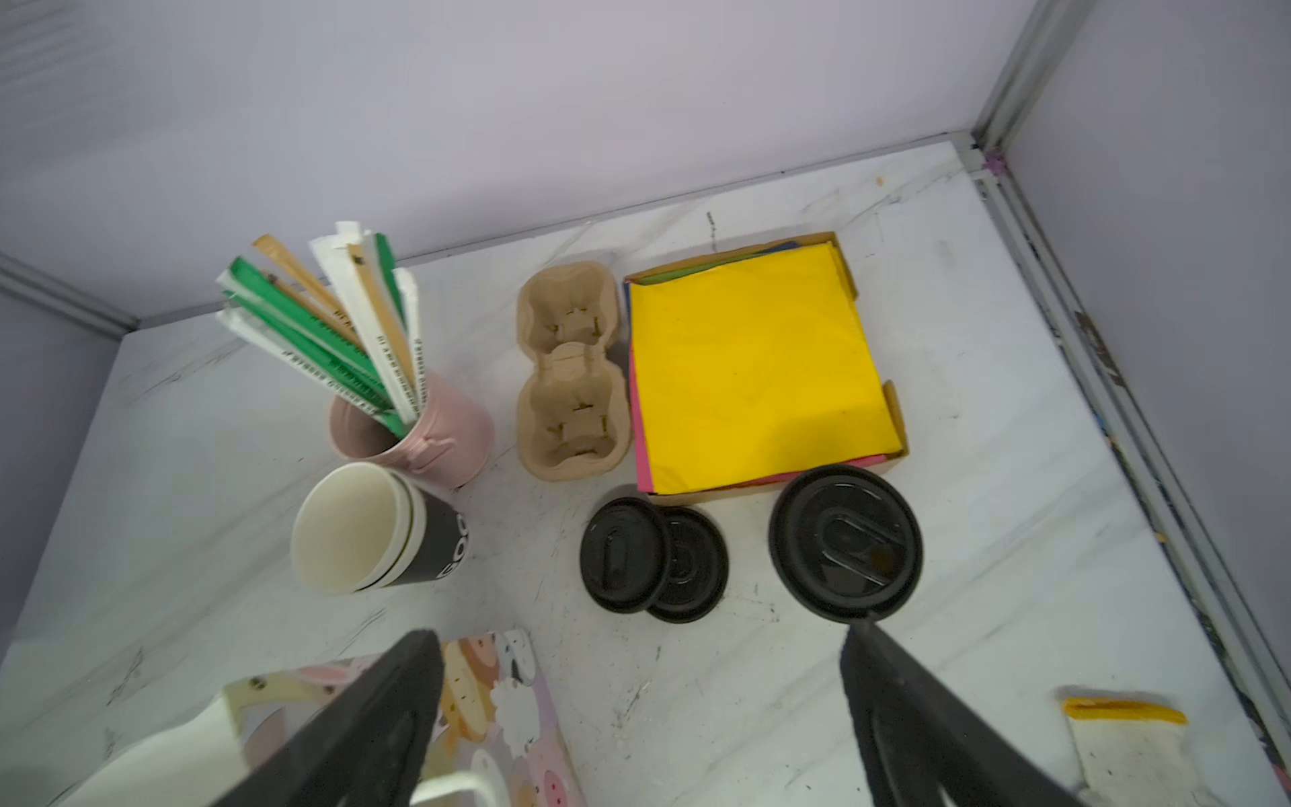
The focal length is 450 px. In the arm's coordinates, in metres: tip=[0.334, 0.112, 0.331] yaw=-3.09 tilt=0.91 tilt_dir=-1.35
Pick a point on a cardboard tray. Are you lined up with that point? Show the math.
Cardboard tray: pixel (899, 418)
Going straight down, the gripper lands at: (720, 628)
Offset right in the picture ≈ 0.150 m
Offset up in the picture ≈ 0.141 m
Picture right, in the arm's axes = (cos(yaw), sin(yaw)) = (cos(-3.09), sin(-3.09)) = (-0.999, -0.052)
Picture up, in the arm's axes = (-sin(yaw), cos(yaw)) = (0.052, -0.999)
Move = offset right × picture right + offset up × picture up = 0.150 × (-0.999, -0.052) + 0.141 × (0.052, -0.999) = (-0.143, -0.149) m
Target = tip + move = (0.334, 0.112) + (-0.143, -0.149) = (0.191, -0.037) m
Length of the move = √((-0.143)² + (-0.149)²) = 0.207 m
Lined up (within 0.02 m)? 0.207 ≥ 0.02, so no
